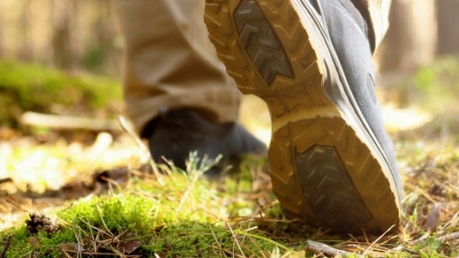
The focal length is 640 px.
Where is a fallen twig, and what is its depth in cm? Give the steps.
Pixel: (68, 122)
Endpoints: (20, 117), (119, 127)
Span in pixels = √((119 − 20)² + (127 − 117)²) = 100 px
Real span ≈ 18.6 cm
Distance = focal length × real span / span in pixels = 640 × 18.6 / 100 = 119.0 cm
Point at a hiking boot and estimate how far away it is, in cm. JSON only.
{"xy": [308, 85], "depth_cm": 56.6}
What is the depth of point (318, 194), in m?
0.601
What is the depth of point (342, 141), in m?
0.570
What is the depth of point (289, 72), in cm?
56.5
